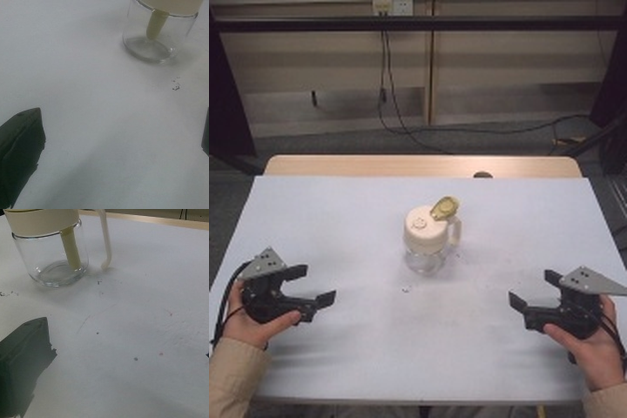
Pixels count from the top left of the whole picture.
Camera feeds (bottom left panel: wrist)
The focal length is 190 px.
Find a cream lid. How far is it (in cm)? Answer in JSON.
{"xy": [42, 219], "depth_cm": 19.0}
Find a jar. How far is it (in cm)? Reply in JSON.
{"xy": [50, 252], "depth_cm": 21.9}
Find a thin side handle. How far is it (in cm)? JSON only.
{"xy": [106, 236], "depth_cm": 23.7}
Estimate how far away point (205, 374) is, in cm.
14.5
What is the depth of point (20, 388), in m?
0.07
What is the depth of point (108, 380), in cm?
14.9
